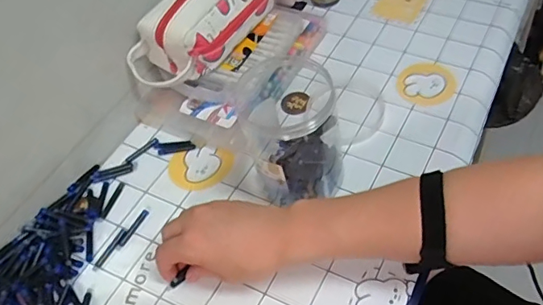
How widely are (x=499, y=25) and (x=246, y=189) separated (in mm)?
459

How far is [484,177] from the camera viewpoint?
40.0 centimetres

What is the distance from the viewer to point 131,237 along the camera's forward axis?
0.593 metres

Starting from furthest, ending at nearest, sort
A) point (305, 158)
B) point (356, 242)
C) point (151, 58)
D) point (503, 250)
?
point (151, 58), point (305, 158), point (356, 242), point (503, 250)

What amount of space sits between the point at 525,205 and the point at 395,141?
253mm

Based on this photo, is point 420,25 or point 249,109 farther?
point 420,25

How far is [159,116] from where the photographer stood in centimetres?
69.8

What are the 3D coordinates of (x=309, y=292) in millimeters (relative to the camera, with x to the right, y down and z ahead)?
(41, 145, 513)

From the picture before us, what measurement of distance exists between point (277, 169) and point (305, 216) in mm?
80

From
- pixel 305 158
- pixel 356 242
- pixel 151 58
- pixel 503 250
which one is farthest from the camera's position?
pixel 151 58

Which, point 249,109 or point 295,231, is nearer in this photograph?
point 295,231

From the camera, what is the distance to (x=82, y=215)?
2.023 ft

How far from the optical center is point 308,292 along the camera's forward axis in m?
0.514

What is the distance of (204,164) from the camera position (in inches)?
25.27

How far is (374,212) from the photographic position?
0.428 meters

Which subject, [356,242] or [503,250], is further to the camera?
[356,242]

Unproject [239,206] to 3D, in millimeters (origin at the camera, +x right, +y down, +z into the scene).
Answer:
(-29, 53, 498)

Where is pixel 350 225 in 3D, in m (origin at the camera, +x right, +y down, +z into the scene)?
(0.070, 0.064, 0.429)

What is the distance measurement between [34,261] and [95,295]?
0.077m

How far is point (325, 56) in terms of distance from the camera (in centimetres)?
72.4

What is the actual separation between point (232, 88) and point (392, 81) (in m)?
0.221

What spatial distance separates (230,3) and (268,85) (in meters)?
0.116

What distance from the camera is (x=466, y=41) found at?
69.8 cm
